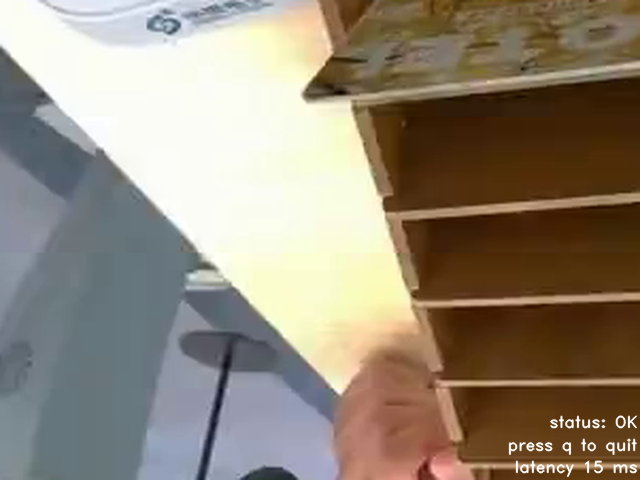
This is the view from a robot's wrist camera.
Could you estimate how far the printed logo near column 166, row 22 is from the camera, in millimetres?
~252 mm
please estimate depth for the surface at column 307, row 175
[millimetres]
~357 mm
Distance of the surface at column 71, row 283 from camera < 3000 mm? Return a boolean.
true
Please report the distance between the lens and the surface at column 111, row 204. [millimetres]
~1437 mm
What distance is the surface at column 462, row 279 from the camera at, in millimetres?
~205 mm
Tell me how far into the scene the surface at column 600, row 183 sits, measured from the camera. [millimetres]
~178 mm
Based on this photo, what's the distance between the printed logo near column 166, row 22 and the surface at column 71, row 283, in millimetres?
~1175 mm
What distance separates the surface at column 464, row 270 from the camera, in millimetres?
~206 mm
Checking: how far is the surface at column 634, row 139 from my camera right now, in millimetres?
~180 mm
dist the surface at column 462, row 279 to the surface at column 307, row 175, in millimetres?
~159 mm
